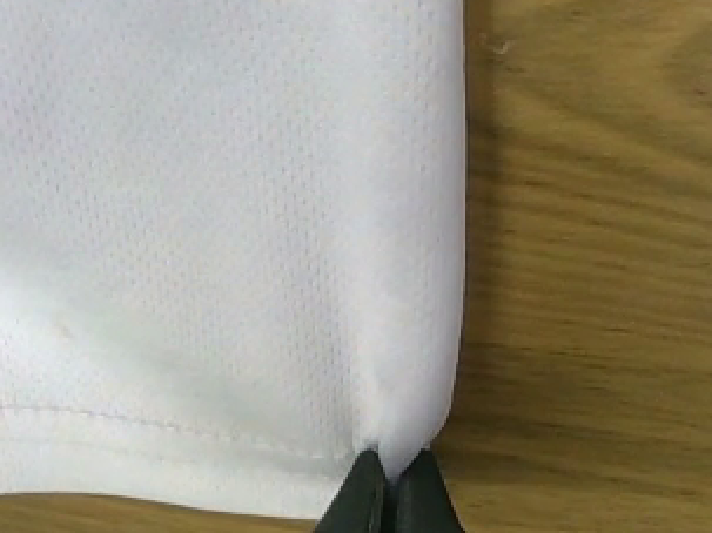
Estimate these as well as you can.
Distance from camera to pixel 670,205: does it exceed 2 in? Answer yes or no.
Yes
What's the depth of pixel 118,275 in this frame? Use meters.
Roughly 0.14 m
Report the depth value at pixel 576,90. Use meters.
Roughly 0.10 m
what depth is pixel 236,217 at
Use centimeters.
Roughly 13 cm
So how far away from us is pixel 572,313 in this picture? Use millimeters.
Roughly 122 mm
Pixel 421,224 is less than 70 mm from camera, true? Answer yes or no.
No
